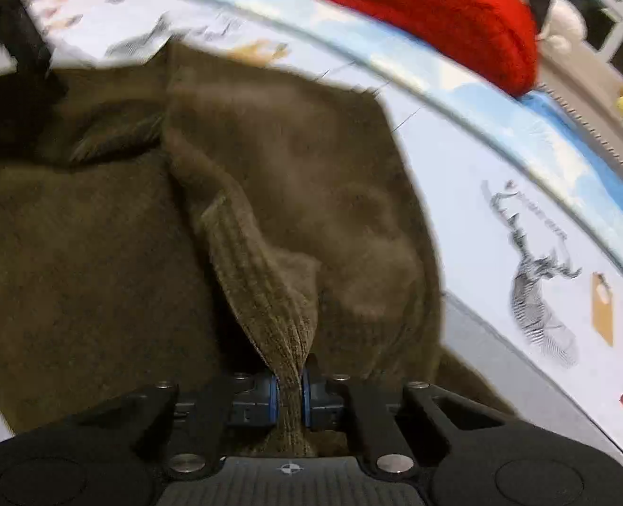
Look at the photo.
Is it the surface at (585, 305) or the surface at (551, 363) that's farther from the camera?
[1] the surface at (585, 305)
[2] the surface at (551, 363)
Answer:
1
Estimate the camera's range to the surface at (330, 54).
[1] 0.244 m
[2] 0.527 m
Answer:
2
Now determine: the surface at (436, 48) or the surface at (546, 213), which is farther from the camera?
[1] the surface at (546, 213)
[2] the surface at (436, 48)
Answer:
2
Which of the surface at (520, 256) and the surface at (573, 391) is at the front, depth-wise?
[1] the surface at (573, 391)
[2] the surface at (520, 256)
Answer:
1
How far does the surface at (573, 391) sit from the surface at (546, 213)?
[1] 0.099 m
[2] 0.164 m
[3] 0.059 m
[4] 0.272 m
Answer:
4
